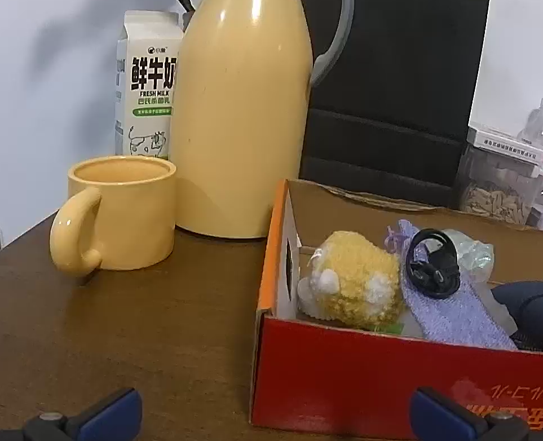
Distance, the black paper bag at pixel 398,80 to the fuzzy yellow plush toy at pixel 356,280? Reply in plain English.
The distance is about 13.6 in.
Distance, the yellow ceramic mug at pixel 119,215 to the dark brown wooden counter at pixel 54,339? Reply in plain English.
The distance is about 4.4 in.
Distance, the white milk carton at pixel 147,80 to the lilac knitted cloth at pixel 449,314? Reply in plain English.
The distance is about 16.1 in.
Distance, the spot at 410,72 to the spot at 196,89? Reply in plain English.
The distance is about 10.7 in.
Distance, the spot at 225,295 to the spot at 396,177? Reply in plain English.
The distance is about 12.0 in.
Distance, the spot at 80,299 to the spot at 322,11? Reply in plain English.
The distance is about 17.0 in.
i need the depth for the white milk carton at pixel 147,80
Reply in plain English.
It's 18.3 in away.
